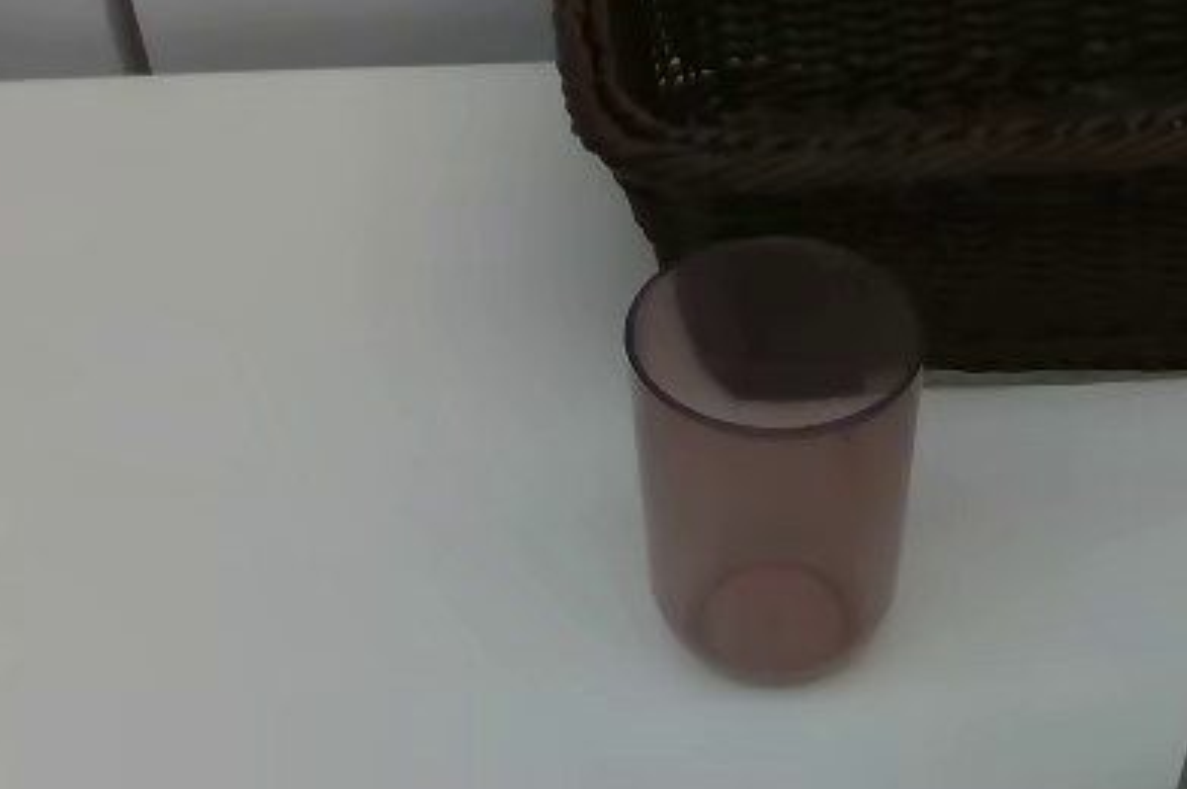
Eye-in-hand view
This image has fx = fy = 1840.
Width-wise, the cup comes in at 0.063 m.
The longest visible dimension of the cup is 0.109 m.
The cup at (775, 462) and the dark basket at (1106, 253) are 0.147 m apart.
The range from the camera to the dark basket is 0.502 m.
